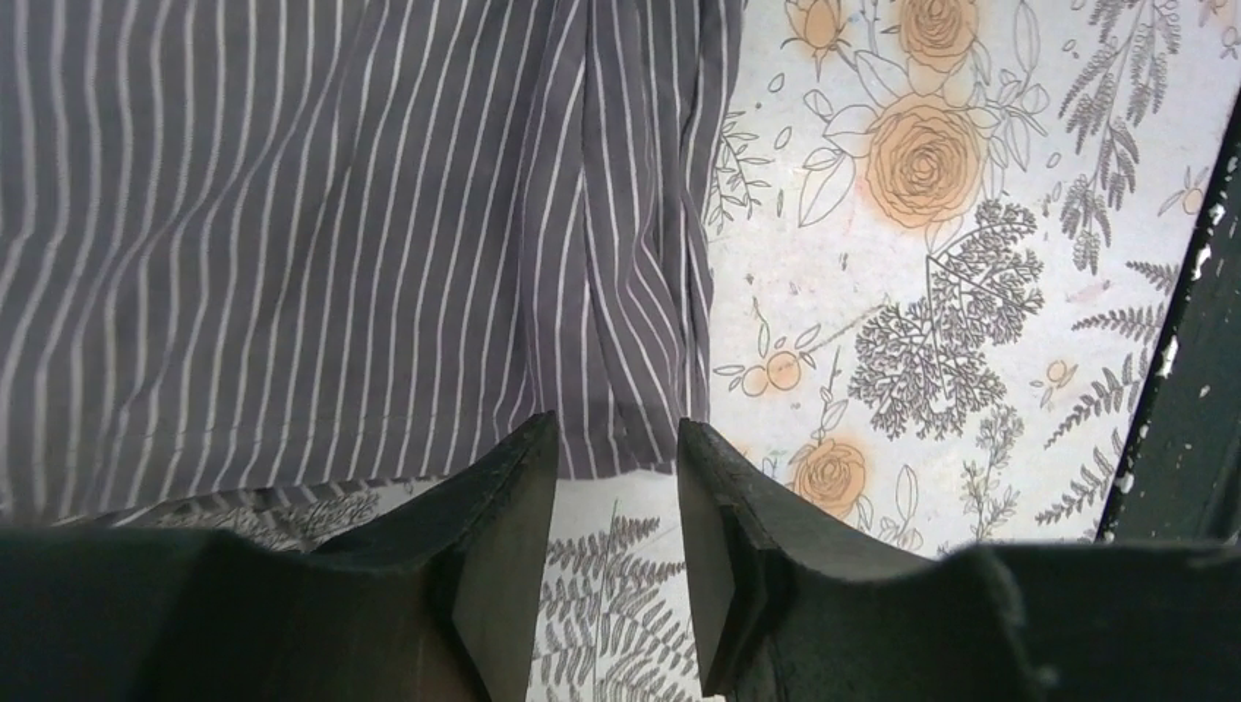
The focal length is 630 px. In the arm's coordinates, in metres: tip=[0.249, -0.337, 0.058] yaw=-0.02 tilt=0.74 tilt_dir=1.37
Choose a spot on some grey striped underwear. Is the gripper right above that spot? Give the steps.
Grey striped underwear: pixel (354, 240)
Going straight down, the gripper lands at: (598, 408)
Offset right in the image ≈ -0.065 m
Offset up in the image ≈ 0.047 m
Image right, in the arm's axes = (cos(yaw), sin(yaw)) = (cos(-0.02), sin(-0.02)) = (1.000, -0.020)
Image up, in the arm's axes = (-sin(yaw), cos(yaw)) = (0.020, 1.000)
Move = offset right × image right + offset up × image up = -0.065 × (1.000, -0.020) + 0.047 × (0.020, 1.000) = (-0.064, 0.048) m
Target = tip + move = (0.249, -0.337) + (-0.064, 0.048) = (0.185, -0.289) m
Distance to move = √((-0.064)² + 0.048²) = 0.080 m
Lined up (within 0.02 m)? 0.080 ≥ 0.02, so no
